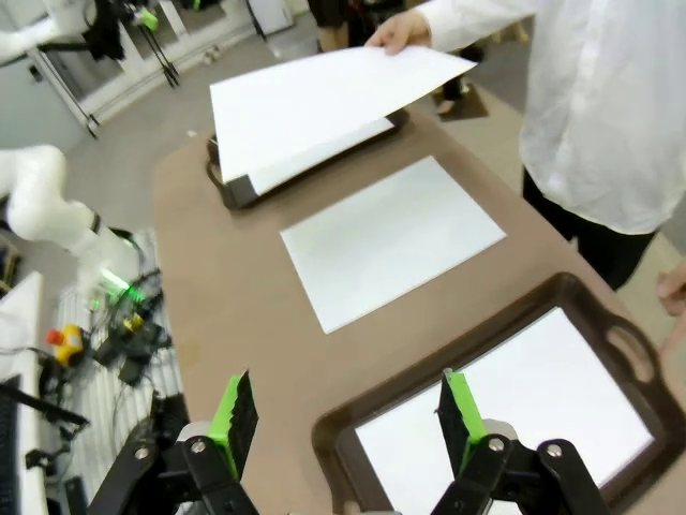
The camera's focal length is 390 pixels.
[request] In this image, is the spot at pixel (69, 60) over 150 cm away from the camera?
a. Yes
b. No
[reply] a
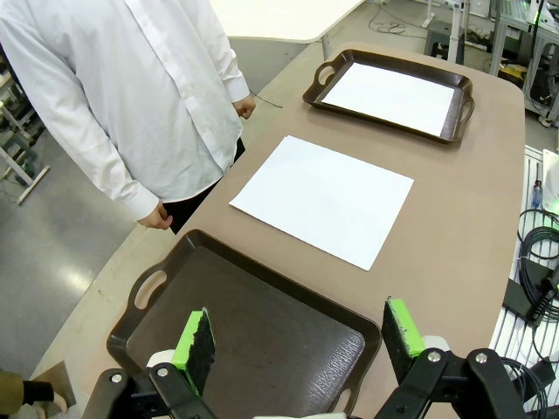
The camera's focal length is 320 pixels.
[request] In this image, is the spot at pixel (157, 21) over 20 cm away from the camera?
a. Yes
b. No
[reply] a
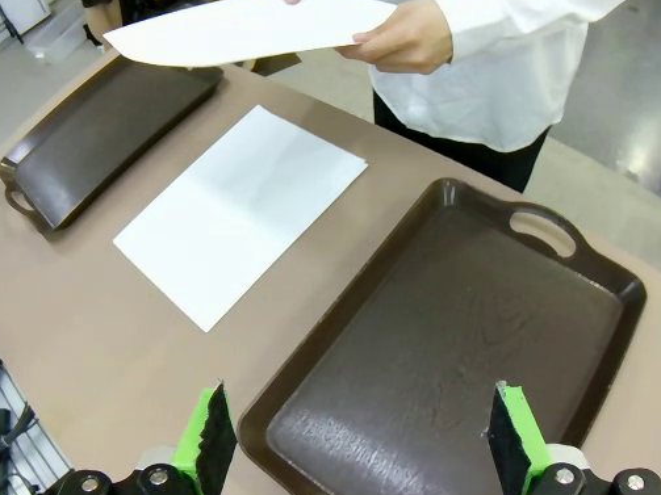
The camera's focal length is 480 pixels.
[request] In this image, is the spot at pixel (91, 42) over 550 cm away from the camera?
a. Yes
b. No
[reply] b
